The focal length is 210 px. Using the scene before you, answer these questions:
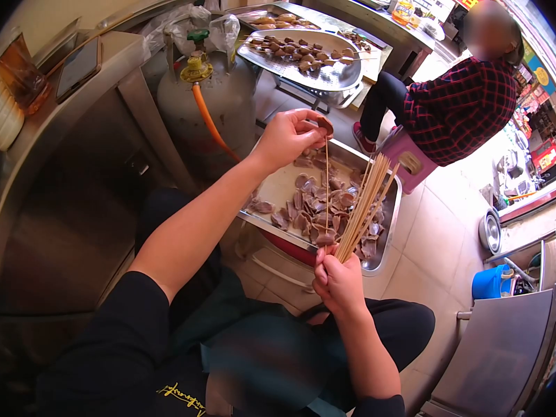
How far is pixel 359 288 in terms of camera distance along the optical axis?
30.3cm

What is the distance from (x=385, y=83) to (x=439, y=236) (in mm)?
961

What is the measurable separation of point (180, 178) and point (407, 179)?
3.210 ft

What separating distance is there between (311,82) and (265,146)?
316 millimetres

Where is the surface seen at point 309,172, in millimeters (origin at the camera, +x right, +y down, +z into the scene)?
(72, -84, 486)

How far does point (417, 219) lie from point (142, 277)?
51.35 inches

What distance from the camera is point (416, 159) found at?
0.813 metres

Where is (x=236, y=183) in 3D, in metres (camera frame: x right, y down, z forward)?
(-0.060, -0.036, 0.307)

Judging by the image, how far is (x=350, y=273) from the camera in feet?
1.007

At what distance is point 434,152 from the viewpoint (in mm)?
636

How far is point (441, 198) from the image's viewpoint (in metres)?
1.184

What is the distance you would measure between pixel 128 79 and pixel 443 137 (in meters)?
0.906

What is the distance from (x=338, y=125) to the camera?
1.162 m

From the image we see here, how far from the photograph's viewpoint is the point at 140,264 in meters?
0.259

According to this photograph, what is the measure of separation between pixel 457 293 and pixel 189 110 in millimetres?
1697

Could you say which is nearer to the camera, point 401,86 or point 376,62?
point 376,62

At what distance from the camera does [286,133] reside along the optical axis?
316 millimetres

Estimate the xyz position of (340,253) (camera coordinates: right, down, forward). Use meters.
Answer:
(0.102, 0.074, 0.332)

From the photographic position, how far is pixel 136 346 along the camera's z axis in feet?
0.531
